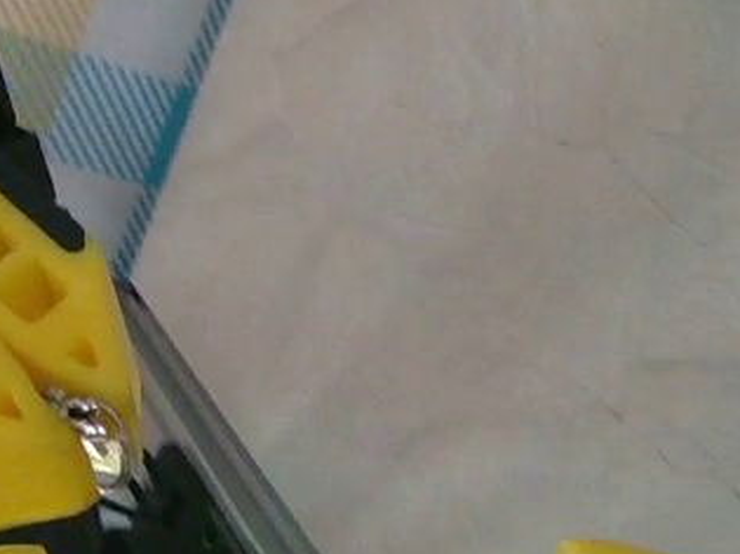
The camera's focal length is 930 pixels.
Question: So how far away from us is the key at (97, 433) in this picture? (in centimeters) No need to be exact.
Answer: Roughly 14 centimeters.

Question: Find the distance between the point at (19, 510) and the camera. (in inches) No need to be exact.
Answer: Roughly 6 inches.

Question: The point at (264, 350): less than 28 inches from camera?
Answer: Yes.

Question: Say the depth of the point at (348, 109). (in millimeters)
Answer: Roughly 507 millimeters.

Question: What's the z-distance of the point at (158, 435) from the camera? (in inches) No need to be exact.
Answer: Roughly 24 inches.

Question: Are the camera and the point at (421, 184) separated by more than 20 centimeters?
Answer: Yes.

